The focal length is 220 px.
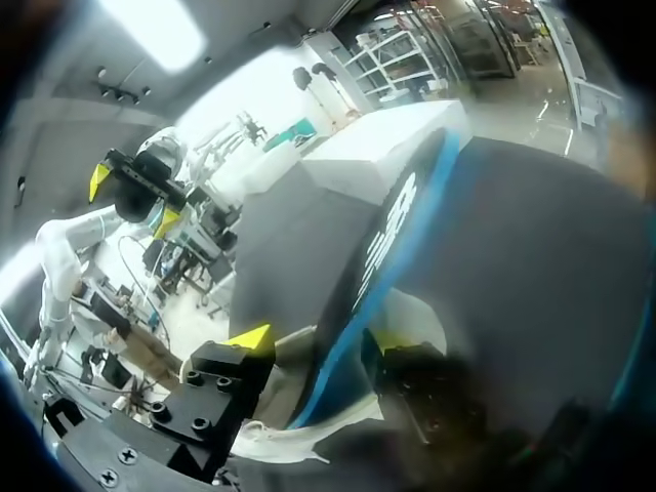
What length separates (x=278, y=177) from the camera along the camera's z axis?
1132 mm

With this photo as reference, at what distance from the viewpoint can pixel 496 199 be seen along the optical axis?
23.0 cm

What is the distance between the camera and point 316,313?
30.4 cm

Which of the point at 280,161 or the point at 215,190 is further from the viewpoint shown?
the point at 215,190

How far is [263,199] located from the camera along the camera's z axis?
1003 mm

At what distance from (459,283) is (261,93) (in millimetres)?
4698

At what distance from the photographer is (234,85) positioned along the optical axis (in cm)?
318.2

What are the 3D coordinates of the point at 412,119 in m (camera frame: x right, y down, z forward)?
(0.182, -0.254, 0.348)

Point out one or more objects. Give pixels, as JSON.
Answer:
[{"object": "white shoe", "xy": [419, 317]}, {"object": "insole", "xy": [388, 236]}]

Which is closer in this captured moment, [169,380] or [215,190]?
[169,380]

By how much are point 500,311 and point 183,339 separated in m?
3.233

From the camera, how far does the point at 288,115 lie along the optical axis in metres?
3.817

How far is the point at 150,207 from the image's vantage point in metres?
0.245

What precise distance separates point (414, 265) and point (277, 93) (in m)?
4.652

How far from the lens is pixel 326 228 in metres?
0.454

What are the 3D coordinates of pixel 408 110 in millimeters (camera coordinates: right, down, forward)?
(206, -323, 406)

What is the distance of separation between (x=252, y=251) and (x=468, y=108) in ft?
11.158

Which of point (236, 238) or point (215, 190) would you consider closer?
point (236, 238)
